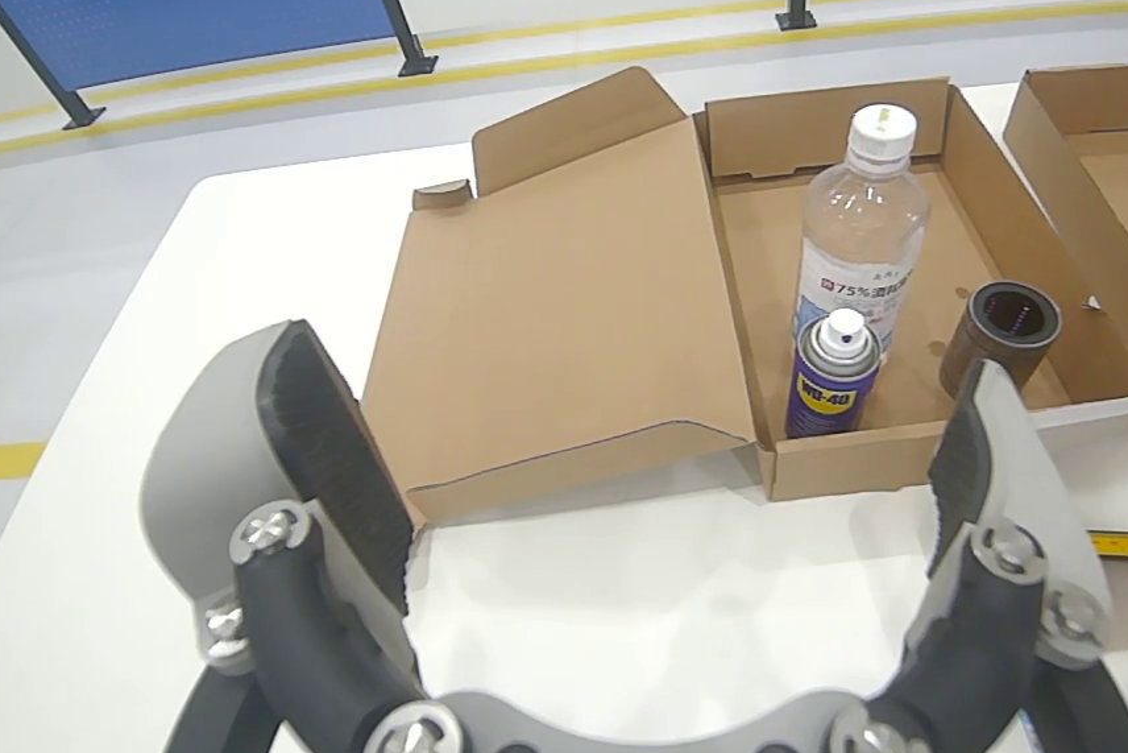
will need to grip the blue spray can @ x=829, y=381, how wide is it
4.3 cm.

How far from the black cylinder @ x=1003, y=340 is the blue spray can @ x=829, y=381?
11.0 cm.

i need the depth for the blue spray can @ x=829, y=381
32.3 cm.

